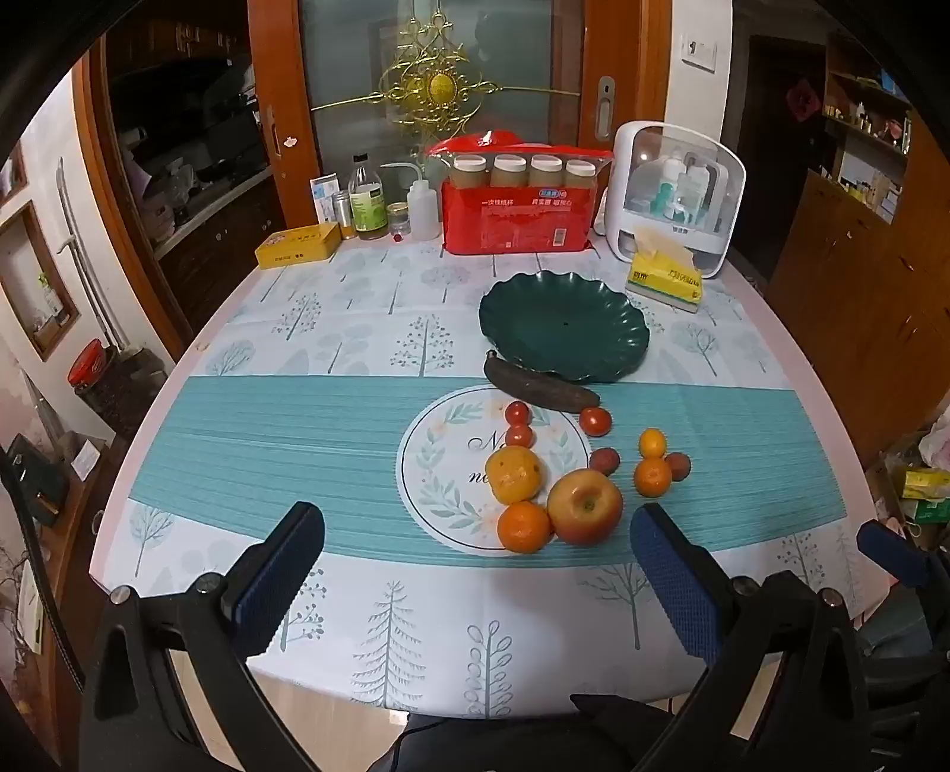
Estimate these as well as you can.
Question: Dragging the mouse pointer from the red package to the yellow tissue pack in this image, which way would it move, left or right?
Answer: right

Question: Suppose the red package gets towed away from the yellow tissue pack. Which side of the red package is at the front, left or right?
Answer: left

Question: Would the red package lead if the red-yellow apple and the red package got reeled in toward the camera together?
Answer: no

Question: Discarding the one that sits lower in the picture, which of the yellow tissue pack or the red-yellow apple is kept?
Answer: the yellow tissue pack

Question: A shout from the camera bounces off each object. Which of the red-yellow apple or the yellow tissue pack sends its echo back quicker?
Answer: the red-yellow apple

